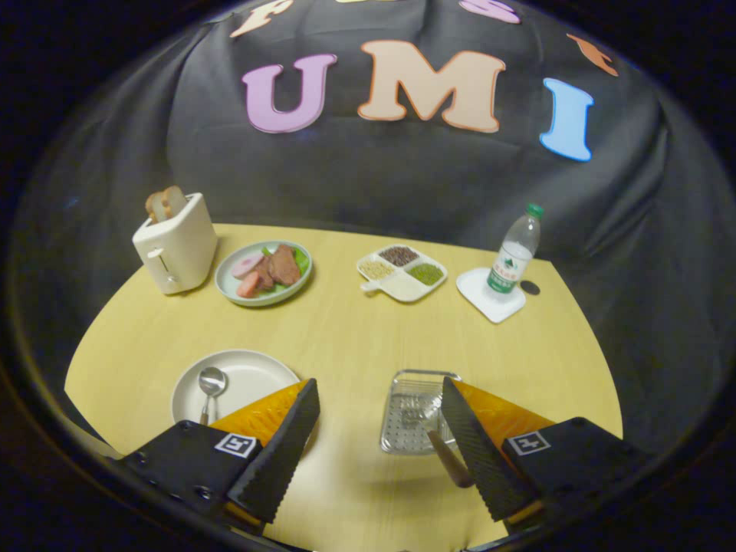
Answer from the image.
Check whether the distance from the camera to point (294, 300) is below 23 cm. Write 1 for yes and 0 for no.
0
From where this photo was taken, how far away is the white plate at (251, 376)?
I'd say 31.0 cm.
how far apart the cream toaster at (177, 242) and point (297, 159)
I get 41.5 cm.
the cream toaster at (177, 242) vs the spoon at (211, 382), which is further away
It would be the cream toaster.
Which is closer: point (297, 159), the white coaster at (491, 301)?
Going with the white coaster at (491, 301).
Tell me the depth offset from point (336, 158) to point (268, 216).
Something like 16.1 cm.
Is point (263, 260) farther from the camera than point (241, 244), or is it the other way around?
Point (241, 244) is the farther one.
